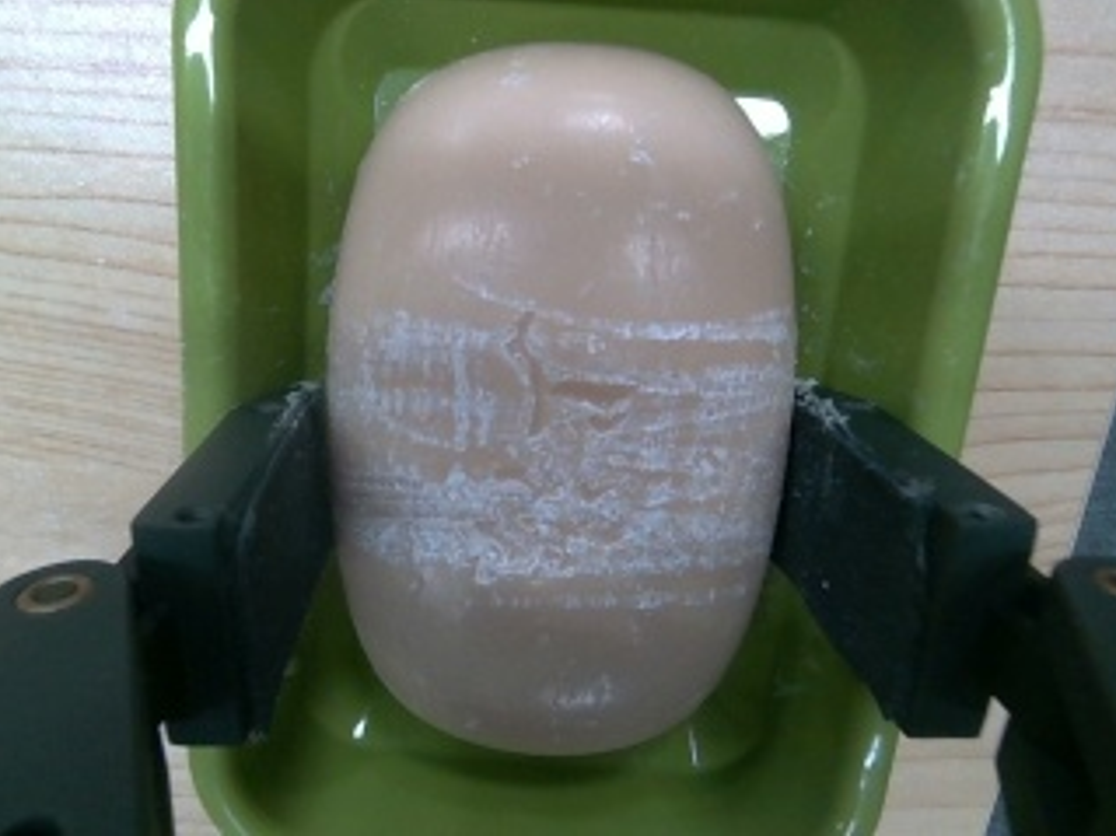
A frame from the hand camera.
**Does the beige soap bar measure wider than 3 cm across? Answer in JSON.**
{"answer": true}

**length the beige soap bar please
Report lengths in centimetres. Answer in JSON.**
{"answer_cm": 7.4}

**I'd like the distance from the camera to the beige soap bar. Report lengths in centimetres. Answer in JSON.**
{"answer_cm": 7.2}

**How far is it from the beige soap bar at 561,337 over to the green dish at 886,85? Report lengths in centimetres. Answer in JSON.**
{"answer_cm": 6.8}

